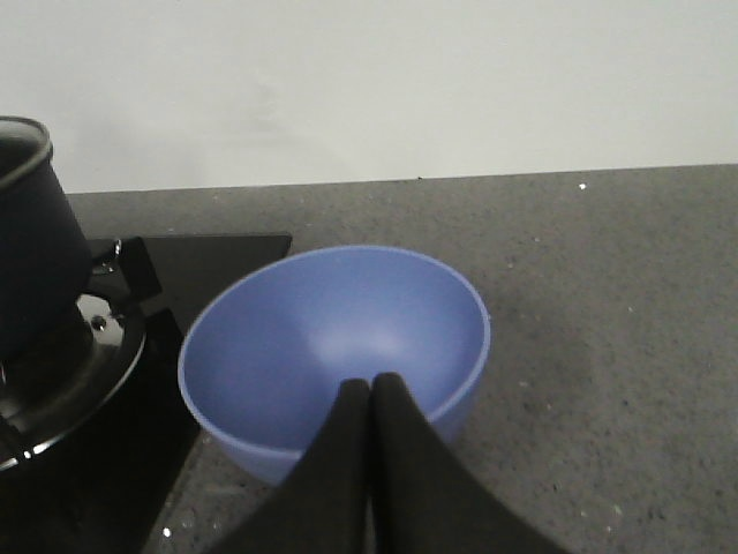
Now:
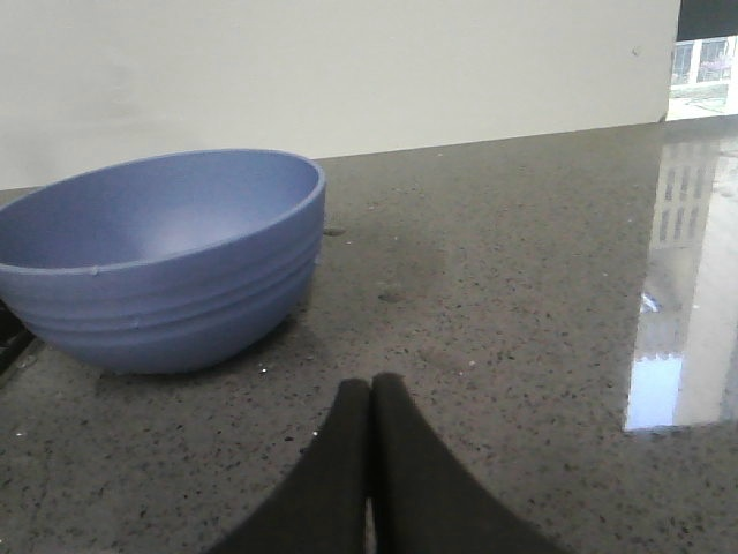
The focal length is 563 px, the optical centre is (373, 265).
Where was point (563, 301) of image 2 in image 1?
[718, 445]
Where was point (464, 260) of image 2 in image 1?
[611, 363]
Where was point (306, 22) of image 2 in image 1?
[452, 42]
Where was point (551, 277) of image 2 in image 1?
[706, 406]
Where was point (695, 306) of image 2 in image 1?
out of view
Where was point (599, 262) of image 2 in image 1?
out of view
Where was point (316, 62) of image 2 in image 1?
[459, 82]
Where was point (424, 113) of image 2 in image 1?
[568, 133]
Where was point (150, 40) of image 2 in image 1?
[297, 60]
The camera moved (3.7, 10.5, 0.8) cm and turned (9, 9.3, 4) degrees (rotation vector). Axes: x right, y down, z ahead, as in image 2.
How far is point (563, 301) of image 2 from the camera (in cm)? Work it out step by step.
In image 1: (718, 445)
Lens distortion: small
Without the rotation = (718, 445) rotated by (-9, -9.3, -4) degrees = (633, 507)
Disparity in y = 507 − 301 = 206 px
Pixels from centre = 507 − 265 = 242 px
Depth = (focal length × move down − pixels from centre × move ahead) / disparity = (563 × 10.5 − 242 × 0.8) / 206 = (5911.5 − 193.6) / 206 = 5717.9 / 206 = 27.8 cm
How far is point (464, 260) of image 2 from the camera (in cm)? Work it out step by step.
In image 1: (611, 363)
Lens distortion: small
Without the rotation = (611, 363) rotated by (-9, -9.3, -4) degrees = (525, 436)
Disparity in y = 436 − 260 = 176 px
Pixels from centre = 436 − 265 = 171 px
Depth = (focal length × move down − pixels from centre × move ahead) / disparity = (563 × 10.5 − 171 × 0.8) / 176 = (5911.5 − 136.8) / 176 = 5774.7 / 176 = 32.8 cm
